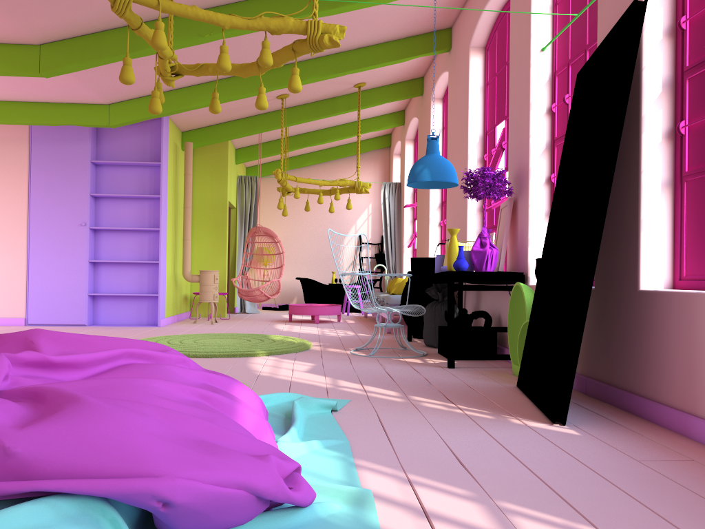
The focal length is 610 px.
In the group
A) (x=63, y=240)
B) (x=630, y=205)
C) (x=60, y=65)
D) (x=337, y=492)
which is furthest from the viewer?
(x=63, y=240)

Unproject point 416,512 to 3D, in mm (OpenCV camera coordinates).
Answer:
(206, 769, 1953)

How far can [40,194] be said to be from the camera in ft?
28.1

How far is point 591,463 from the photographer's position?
2507mm

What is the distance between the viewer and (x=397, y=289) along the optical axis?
9.55m

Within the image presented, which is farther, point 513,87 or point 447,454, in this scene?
point 513,87

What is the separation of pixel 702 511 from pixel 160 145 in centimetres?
841

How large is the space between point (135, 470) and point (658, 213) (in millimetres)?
3113

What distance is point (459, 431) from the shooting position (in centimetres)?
300

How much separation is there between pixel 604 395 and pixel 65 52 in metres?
5.59

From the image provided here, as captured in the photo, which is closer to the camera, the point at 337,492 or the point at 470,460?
the point at 337,492

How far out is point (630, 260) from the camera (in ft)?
11.6

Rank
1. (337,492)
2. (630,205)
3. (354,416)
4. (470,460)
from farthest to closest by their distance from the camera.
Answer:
1. (630,205)
2. (354,416)
3. (470,460)
4. (337,492)

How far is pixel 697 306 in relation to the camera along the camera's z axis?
2923mm

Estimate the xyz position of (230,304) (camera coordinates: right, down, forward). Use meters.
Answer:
(-2.44, 0.67, 12.25)

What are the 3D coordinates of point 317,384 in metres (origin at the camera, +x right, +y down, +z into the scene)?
(-0.25, 0.78, 4.24)

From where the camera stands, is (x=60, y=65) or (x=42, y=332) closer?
(x=42, y=332)

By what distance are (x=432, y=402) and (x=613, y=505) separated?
1.70m

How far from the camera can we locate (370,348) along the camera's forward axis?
6412 millimetres

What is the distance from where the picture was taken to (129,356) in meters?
2.42

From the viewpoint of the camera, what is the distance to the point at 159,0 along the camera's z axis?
149 inches

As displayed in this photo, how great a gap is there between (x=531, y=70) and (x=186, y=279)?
617cm

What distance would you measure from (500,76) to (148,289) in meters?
5.64
